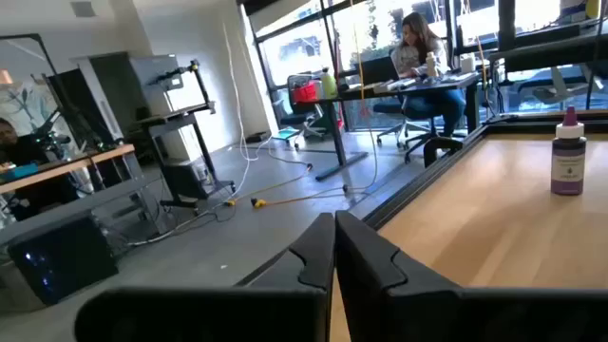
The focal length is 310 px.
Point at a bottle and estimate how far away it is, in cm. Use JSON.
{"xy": [568, 142], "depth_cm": 40.7}
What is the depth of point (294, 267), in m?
0.066
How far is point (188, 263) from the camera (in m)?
2.147
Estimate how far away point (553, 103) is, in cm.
240.8
